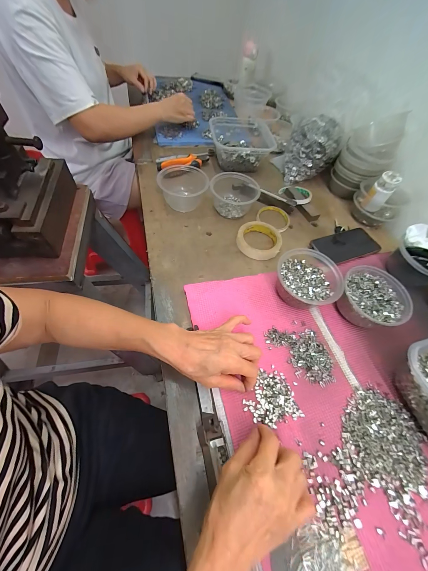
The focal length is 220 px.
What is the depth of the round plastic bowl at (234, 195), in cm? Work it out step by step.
Opposite edges: (210, 189), (260, 189)
Real size ≈ 12.3 cm
Apparent size = 260 - 210 = 50 px
Distance from the camera = focal length × real size / apparent size = 220 × 12.3 / 50 = 54.1 cm
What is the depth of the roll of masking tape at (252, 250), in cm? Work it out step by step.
Opposite edges: (236, 240), (282, 240)
Real size ≈ 10.4 cm
Apparent size = 282 - 236 = 46 px
Distance from the camera = focal length × real size / apparent size = 220 × 10.4 / 46 = 49.7 cm
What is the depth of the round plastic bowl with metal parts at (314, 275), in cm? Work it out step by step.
Opposite edges: (276, 280), (344, 280)
Real size ≈ 12.6 cm
Apparent size = 344 - 276 = 68 px
Distance from the camera = focal length × real size / apparent size = 220 × 12.6 / 68 = 40.8 cm
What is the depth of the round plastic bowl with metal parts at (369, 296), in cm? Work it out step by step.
Opposite edges: (336, 303), (413, 303)
Real size ≈ 14.2 cm
Apparent size = 413 - 336 = 77 px
Distance from the camera = focal length × real size / apparent size = 220 × 14.2 / 77 = 40.6 cm
